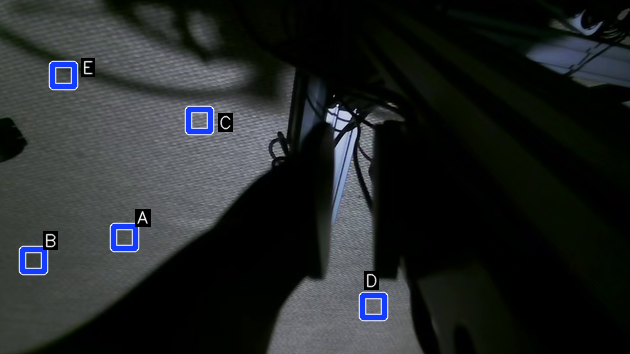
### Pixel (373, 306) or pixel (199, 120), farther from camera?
pixel (373, 306)

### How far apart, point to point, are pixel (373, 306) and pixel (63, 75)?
70.5 centimetres

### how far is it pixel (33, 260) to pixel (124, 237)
17.9 centimetres

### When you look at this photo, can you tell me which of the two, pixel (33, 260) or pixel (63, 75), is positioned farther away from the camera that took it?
pixel (33, 260)

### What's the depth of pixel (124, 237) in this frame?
69.5 centimetres

